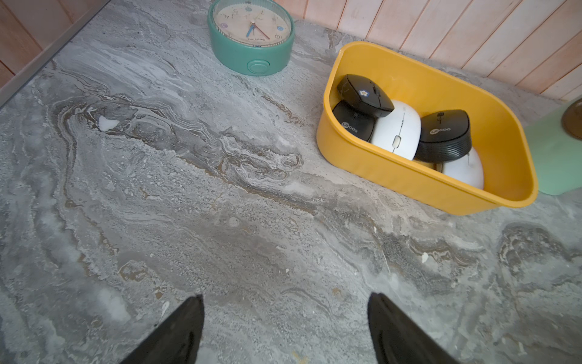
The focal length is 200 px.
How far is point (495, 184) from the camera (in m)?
0.243
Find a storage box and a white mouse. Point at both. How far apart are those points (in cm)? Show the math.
Storage box: pixel (413, 84), depth ≈ 28.3 cm
White mouse: pixel (397, 129), depth ≈ 25.5 cm
Gap in the image plane ≈ 7.7 cm
Depth gap = 28.3 − 25.5 = 2.8 cm
Distance = √(gap in the image plane² + depth gap²) = √(7.7² + 2.8²) = 8.2 cm
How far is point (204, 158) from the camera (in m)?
0.230
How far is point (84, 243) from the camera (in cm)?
17.8
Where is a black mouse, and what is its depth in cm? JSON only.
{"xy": [356, 122], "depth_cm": 24.5}
